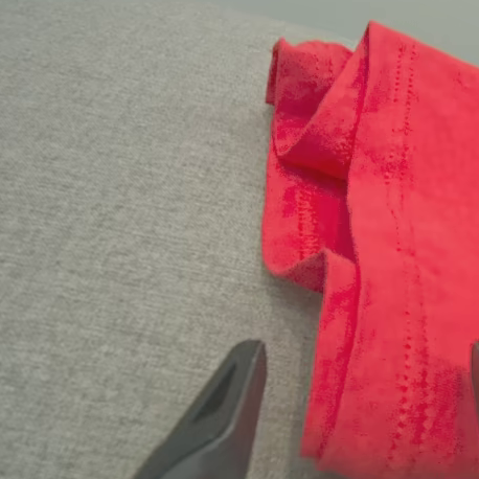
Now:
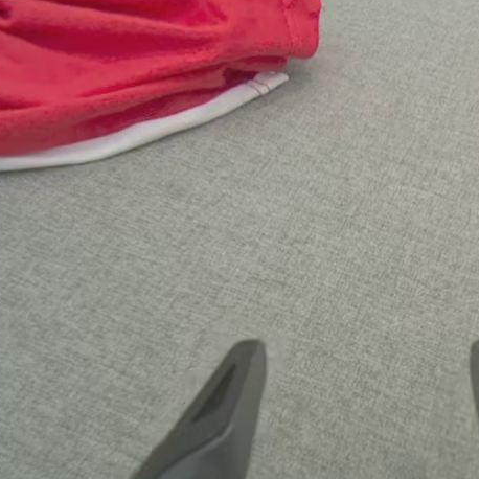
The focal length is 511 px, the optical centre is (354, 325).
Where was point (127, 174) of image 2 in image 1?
out of view
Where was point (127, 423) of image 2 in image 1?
out of view
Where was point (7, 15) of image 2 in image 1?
out of view
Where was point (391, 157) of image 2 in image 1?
out of view
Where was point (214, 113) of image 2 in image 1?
out of view
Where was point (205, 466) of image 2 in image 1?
on the gripper
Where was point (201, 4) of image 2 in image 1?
out of view
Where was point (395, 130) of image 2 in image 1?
out of view
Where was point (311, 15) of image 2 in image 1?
out of view
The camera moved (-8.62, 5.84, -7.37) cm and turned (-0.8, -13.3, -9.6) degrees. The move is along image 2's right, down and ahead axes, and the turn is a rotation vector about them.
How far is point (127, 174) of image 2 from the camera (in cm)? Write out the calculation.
Same point in image 1: out of view, so can't triangulate
Depth ≈ 18.6 cm
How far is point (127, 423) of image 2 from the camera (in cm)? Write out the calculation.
Same point in image 1: out of view, so can't triangulate
Depth ≈ 13.9 cm
